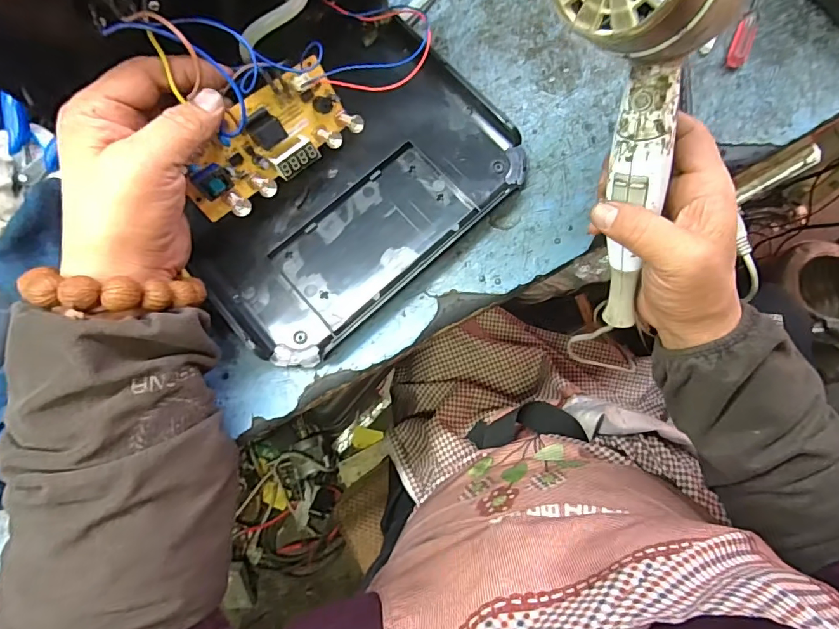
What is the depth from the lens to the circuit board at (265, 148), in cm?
33.2
